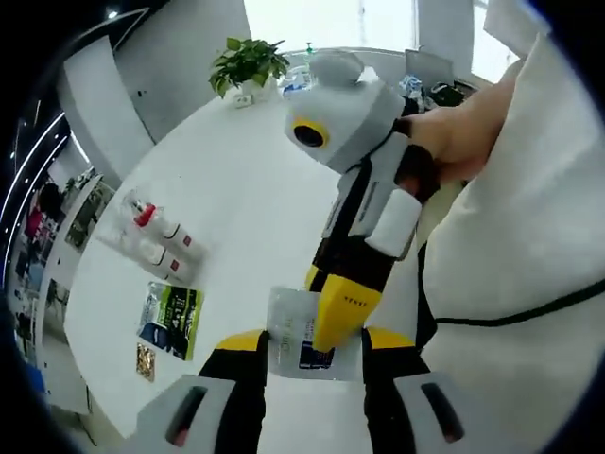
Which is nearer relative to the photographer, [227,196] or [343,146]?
[343,146]

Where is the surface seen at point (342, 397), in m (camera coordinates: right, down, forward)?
(0.037, 0.188, 0.182)

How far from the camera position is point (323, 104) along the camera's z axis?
0.098 m

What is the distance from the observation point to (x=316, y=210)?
1.103 ft

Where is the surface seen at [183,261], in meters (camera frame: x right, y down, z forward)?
(-0.207, 0.035, 0.275)

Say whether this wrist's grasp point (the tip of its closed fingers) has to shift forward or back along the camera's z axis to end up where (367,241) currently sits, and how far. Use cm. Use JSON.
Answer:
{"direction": "back", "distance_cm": 3.1}

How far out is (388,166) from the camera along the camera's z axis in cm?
9.7

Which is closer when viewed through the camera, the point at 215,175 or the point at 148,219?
the point at 148,219

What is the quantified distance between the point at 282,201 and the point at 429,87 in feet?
4.842

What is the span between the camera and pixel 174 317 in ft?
0.835

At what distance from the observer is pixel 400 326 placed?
219 mm

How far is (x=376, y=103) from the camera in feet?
0.303

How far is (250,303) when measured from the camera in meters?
0.263

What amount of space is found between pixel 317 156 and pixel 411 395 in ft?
0.502

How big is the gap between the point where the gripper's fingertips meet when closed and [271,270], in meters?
0.172

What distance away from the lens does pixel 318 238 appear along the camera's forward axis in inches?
12.01

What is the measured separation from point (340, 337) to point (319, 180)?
32.0 cm

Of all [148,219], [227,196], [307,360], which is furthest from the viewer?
[227,196]

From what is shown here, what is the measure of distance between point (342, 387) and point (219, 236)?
0.308 metres

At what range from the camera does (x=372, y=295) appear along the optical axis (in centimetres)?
9.5

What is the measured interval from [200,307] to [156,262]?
0.099m

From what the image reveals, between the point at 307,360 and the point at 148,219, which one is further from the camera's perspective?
the point at 148,219

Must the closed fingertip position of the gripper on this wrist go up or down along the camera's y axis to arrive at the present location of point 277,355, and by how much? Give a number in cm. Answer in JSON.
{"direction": "down", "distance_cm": 2.3}

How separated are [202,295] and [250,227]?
0.142 m

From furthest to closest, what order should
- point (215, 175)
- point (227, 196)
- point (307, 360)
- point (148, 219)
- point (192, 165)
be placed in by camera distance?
point (192, 165) > point (215, 175) > point (227, 196) > point (148, 219) > point (307, 360)

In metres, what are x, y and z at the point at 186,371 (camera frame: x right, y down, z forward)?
(-0.190, 0.199, 0.210)

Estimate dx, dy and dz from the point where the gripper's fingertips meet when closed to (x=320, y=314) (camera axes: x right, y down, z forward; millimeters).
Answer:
(8, -10, -21)
